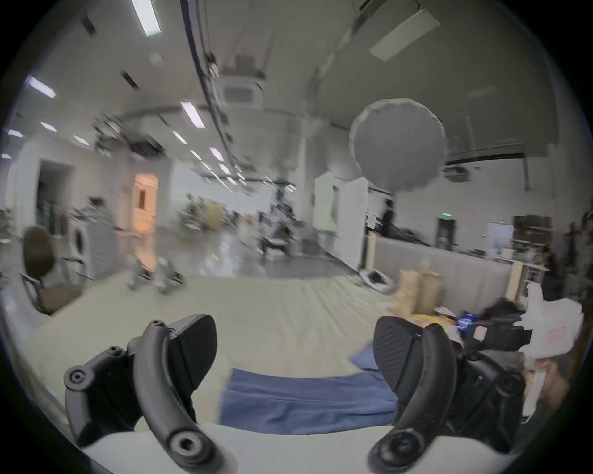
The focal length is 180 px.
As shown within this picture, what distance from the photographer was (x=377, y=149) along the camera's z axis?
121.4 centimetres

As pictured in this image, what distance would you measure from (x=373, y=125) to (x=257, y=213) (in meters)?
6.515

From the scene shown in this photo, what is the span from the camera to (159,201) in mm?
5544

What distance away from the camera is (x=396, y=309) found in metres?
0.765

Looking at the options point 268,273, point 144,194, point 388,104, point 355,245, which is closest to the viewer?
point 388,104

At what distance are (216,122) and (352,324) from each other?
6112 millimetres

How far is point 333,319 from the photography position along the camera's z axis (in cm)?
73.9

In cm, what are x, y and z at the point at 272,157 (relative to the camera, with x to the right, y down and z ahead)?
(-107.4, -362.5, 736.1)

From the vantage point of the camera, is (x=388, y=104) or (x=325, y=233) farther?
(x=325, y=233)

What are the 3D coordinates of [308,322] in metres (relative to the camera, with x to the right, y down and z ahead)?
(0.052, 0.372, 0.707)

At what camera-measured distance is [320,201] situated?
4857mm

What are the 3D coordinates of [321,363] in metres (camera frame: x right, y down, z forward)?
(0.080, 0.402, 0.466)

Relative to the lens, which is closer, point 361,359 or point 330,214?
point 361,359

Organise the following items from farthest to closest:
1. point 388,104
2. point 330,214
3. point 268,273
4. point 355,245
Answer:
1. point 330,214
2. point 355,245
3. point 268,273
4. point 388,104

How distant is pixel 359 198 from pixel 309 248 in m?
2.446

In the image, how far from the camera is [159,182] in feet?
17.861

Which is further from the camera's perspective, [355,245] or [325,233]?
[325,233]

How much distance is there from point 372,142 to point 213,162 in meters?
7.218

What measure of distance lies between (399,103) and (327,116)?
6201 mm

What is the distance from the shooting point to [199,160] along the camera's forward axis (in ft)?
20.527

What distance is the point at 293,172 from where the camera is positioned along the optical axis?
756.0cm

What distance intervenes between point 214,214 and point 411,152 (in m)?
7.057

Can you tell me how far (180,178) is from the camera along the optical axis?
5.738 meters
